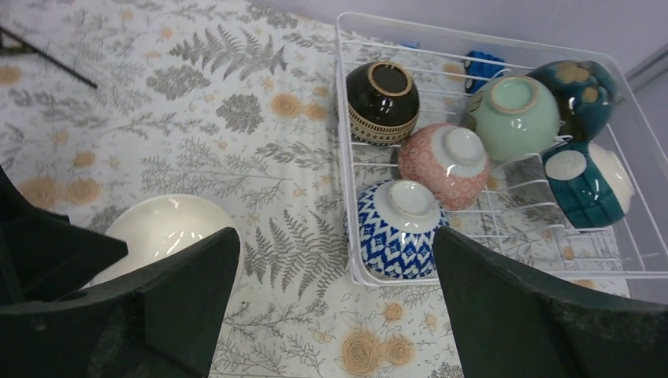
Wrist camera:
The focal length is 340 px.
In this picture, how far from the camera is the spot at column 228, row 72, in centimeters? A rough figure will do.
46 cm

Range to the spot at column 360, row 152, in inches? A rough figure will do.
18 in

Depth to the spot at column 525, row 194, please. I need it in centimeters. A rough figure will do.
49 cm

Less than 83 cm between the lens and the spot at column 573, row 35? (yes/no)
Yes

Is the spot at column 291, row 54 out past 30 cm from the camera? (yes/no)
Yes

